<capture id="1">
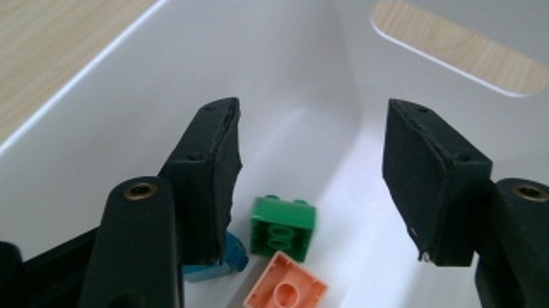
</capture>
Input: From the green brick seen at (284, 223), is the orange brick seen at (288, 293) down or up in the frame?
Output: down
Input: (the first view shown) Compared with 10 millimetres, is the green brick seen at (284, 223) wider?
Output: Yes
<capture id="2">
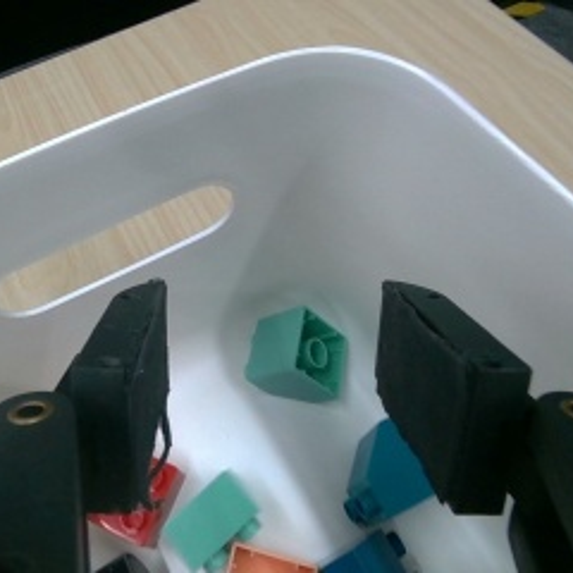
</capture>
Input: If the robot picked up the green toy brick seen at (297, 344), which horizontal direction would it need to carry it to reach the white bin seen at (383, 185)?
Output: right
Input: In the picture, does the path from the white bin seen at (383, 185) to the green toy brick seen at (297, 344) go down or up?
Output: down
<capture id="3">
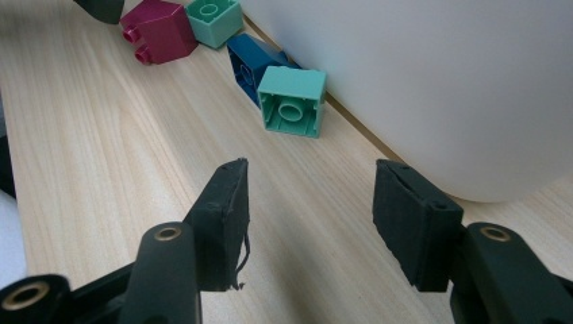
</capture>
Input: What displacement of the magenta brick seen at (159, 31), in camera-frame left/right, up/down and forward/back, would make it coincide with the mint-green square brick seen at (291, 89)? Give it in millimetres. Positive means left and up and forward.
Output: -86, -51, -49
